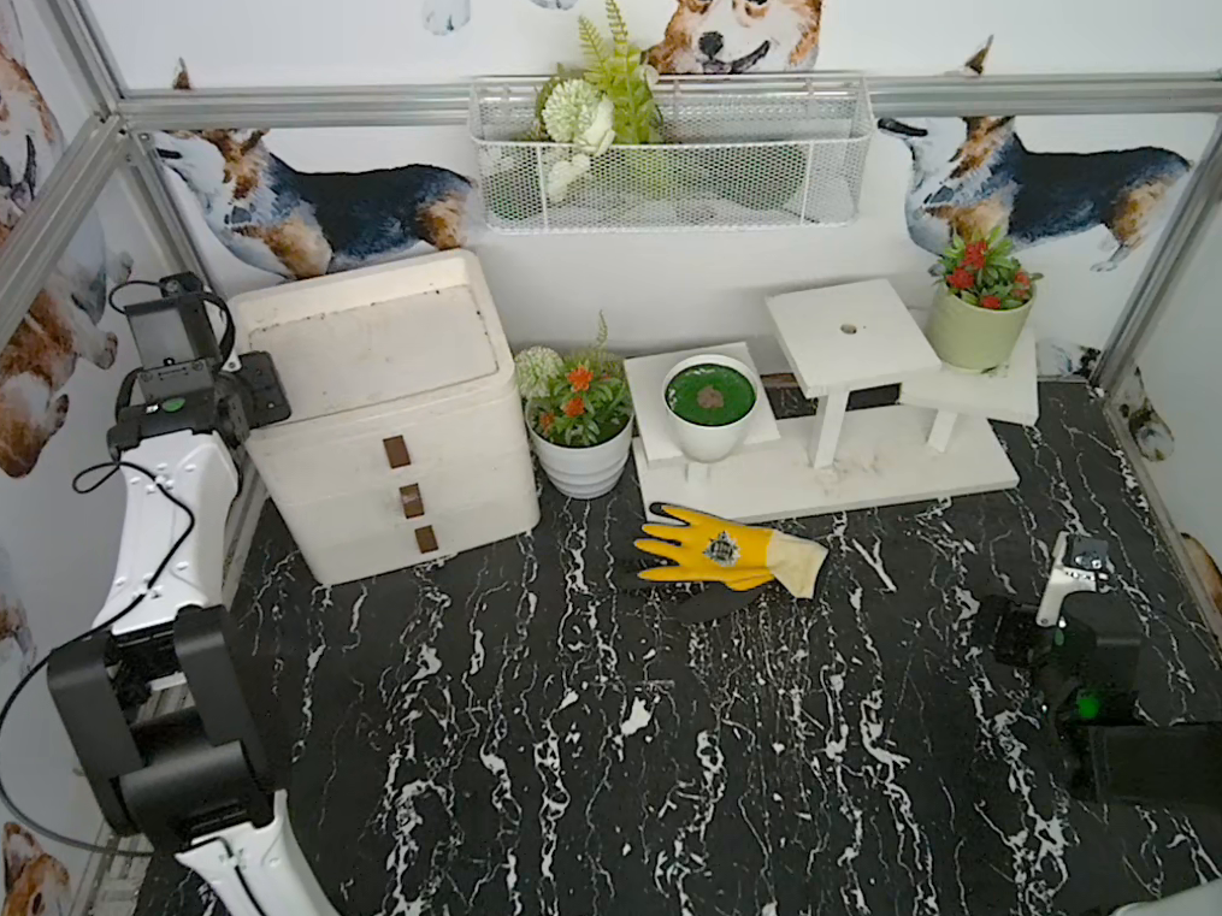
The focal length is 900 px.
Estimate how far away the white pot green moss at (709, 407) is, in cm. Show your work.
Endpoints: (709, 352), (709, 462)
Actual size ≈ 11.6 cm
Apparent size = 462 - 352 = 110 px
Distance = focal length × actual size / apparent size = 900 × 11.6 / 110 = 94.9 cm
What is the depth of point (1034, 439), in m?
1.188
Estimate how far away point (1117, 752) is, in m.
0.664
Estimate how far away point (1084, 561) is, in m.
0.820
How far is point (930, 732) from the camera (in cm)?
92.6
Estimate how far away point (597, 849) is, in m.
0.851
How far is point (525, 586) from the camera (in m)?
1.044
